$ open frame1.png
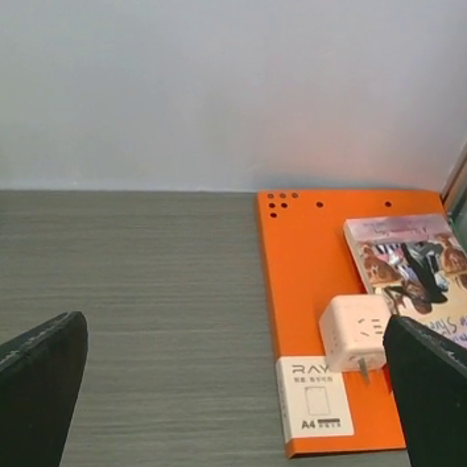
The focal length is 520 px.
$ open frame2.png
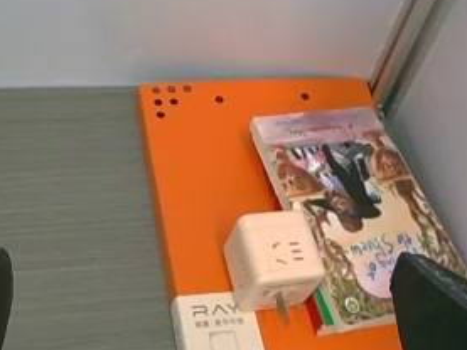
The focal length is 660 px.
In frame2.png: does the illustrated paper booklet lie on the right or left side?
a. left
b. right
b

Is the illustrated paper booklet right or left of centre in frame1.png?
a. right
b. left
a

